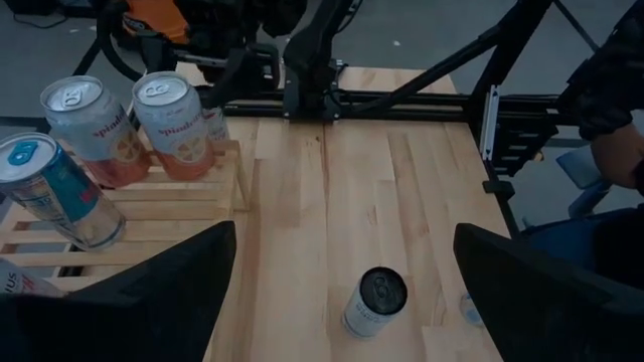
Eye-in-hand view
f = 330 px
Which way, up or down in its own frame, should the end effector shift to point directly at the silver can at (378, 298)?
down
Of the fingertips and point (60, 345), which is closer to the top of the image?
the fingertips
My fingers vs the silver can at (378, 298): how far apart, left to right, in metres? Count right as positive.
0.049
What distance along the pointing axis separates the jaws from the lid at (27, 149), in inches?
6.1
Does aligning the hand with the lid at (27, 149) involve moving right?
no
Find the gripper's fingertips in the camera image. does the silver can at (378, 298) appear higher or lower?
lower
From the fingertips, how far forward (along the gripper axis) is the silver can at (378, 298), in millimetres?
197
